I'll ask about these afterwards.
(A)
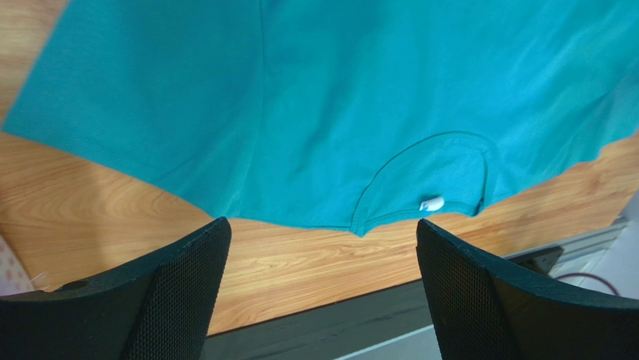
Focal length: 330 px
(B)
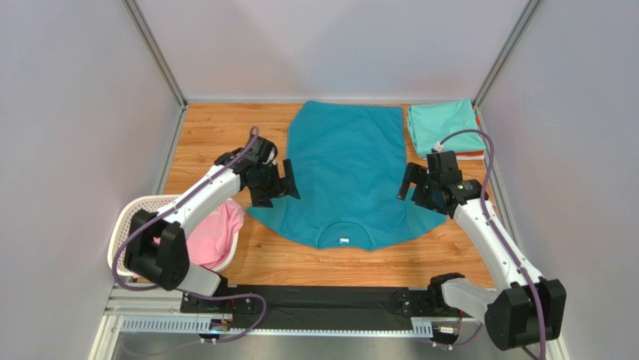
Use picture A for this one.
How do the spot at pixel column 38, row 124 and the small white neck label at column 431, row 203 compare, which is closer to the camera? the spot at pixel column 38, row 124
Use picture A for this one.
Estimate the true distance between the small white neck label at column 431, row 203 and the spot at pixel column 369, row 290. roughly 13.3 cm
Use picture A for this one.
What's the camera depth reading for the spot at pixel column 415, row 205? roughly 33.9 cm
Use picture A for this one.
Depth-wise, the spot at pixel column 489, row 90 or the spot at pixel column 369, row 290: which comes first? the spot at pixel column 489, row 90
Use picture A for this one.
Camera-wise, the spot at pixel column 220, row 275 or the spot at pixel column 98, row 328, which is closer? the spot at pixel column 98, row 328
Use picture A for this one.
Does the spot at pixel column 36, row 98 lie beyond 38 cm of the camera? no
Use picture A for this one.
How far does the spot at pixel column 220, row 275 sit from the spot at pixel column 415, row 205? roughly 24.8 cm
